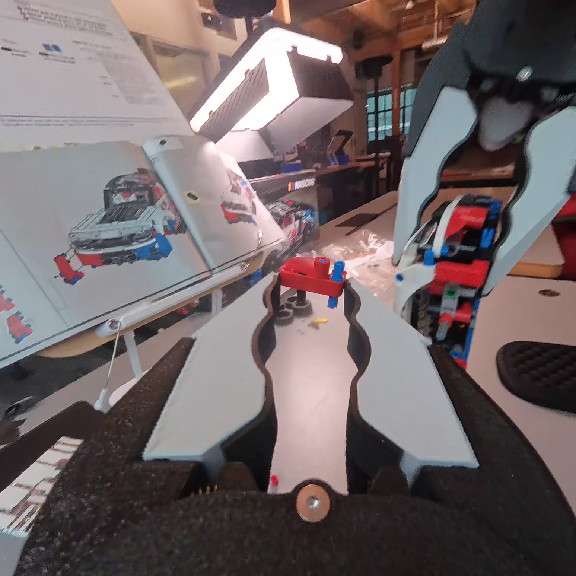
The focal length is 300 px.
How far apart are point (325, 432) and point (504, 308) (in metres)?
0.44

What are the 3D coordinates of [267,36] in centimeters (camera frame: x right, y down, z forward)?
(-2.4, -36.5, 47.9)

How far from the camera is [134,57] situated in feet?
1.62

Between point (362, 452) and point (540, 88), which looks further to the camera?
point (540, 88)

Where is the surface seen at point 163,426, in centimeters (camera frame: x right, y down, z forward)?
(-2.8, 3.2, 6.9)

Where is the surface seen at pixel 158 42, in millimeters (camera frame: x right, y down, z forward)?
(-1528, -2936, 4071)

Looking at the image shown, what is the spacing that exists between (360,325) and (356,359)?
0.01 metres

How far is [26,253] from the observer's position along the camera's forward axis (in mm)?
321

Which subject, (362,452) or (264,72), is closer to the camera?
(362,452)

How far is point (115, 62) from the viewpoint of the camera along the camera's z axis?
0.47 metres

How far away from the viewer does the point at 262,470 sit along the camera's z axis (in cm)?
31.8

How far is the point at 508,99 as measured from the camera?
0.17 meters

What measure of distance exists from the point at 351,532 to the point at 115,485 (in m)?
0.04

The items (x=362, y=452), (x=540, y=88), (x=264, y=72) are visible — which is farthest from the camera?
(x=264, y=72)

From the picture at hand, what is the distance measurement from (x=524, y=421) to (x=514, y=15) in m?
0.38

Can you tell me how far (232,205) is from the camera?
19.32 inches

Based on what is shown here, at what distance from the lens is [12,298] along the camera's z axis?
1.006 ft

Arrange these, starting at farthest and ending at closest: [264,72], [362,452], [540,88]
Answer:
1. [264,72]
2. [540,88]
3. [362,452]

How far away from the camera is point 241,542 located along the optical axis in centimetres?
4.5

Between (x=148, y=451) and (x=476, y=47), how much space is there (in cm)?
22.7

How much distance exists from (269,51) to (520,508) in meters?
0.60

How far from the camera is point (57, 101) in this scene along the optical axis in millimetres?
395
